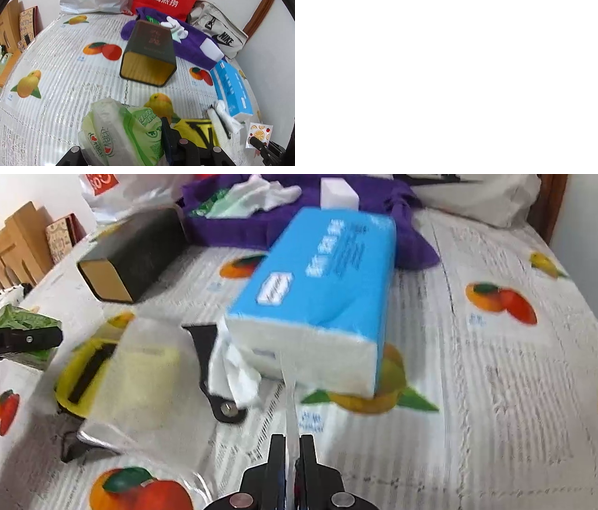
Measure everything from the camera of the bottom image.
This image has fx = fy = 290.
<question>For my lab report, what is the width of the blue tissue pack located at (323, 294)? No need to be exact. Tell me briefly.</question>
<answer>Approximately 9 centimetres.</answer>
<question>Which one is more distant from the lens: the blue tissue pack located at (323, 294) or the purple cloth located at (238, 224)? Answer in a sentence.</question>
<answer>The purple cloth is the farther one.</answer>
